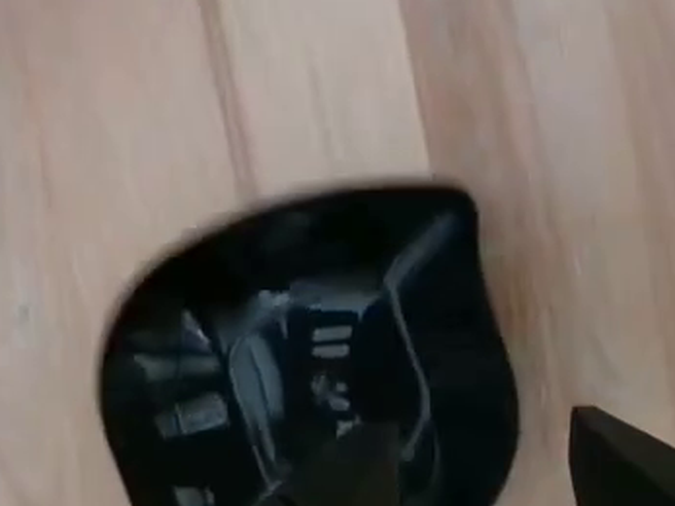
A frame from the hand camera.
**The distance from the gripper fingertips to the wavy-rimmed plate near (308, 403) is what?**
The distance separating the wavy-rimmed plate near (308, 403) from the fingertips is 4.2cm.

